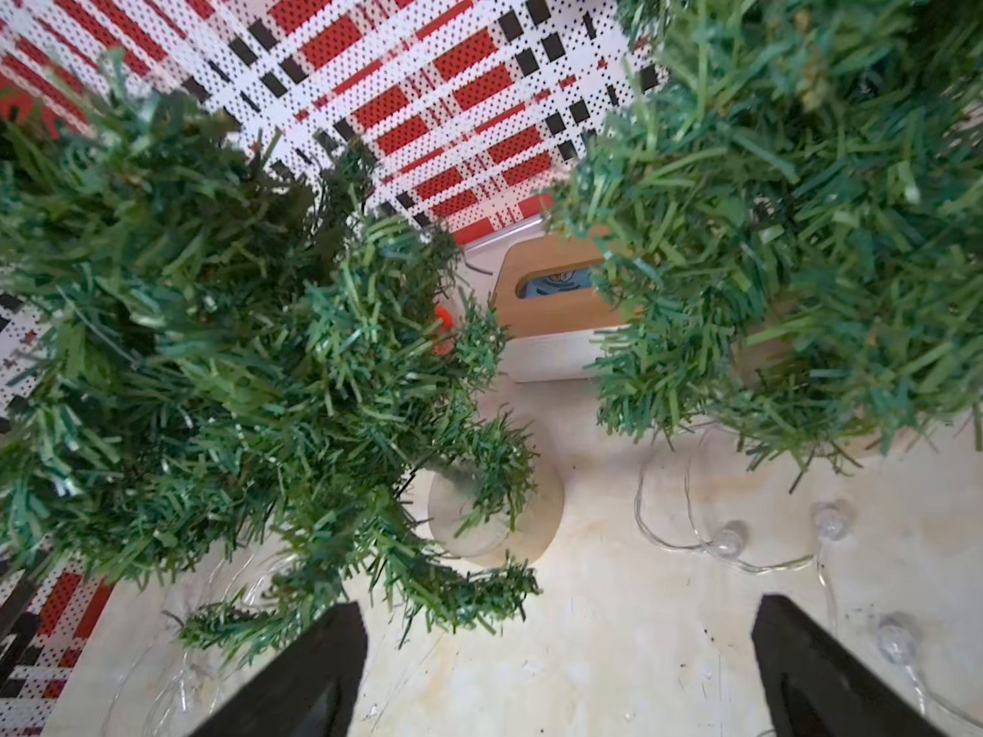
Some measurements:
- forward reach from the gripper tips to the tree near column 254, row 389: 62 mm
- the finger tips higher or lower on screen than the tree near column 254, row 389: Lower
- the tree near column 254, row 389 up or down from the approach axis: Up
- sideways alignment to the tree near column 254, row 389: Left by 96 mm
